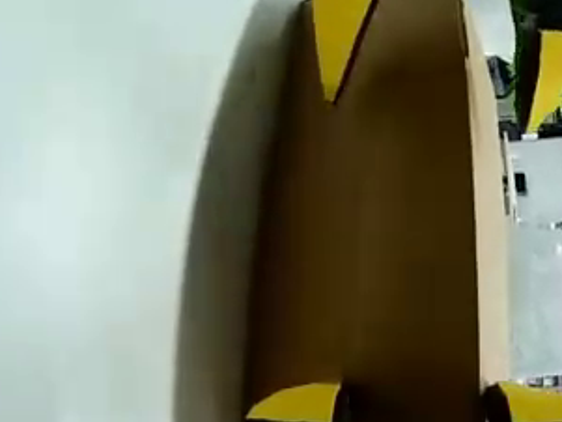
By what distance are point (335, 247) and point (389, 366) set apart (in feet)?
0.157

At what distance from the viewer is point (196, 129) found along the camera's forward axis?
0.154 metres

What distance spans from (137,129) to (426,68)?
11.3 centimetres

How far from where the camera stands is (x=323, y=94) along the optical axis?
167 mm

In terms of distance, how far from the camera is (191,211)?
149 millimetres

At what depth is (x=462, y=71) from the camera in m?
0.133

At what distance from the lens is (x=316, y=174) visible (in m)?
0.154

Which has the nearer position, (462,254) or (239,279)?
(462,254)

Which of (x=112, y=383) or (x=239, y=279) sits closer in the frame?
(x=112, y=383)

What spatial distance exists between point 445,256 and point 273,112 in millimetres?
119

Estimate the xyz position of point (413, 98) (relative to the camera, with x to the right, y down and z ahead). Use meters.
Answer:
(0.050, -0.044, 0.141)

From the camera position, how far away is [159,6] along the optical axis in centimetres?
13.6

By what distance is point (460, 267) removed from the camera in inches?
4.14

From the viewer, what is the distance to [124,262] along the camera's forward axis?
0.403ft

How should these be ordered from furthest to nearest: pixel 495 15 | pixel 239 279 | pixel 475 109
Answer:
1. pixel 495 15
2. pixel 239 279
3. pixel 475 109

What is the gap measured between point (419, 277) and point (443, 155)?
43 mm

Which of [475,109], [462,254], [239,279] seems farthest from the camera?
[239,279]

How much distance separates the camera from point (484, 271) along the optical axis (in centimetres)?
11.0

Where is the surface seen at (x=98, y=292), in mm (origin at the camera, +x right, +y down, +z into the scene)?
(-60, 24, 113)

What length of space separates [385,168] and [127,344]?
0.359 ft

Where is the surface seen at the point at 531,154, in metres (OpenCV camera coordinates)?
(3.009, -0.721, 4.042)

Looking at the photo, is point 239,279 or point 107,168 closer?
point 107,168

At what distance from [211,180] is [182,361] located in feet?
0.234
